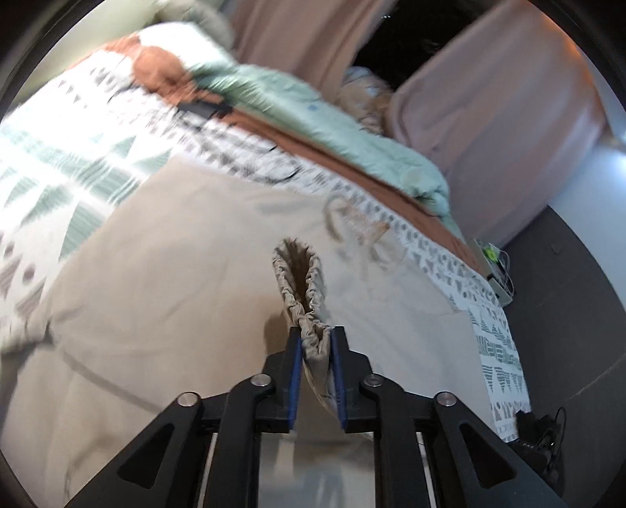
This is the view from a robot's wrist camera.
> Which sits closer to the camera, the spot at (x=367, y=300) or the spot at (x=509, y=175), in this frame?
the spot at (x=367, y=300)
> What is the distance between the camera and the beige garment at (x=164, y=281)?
186 mm
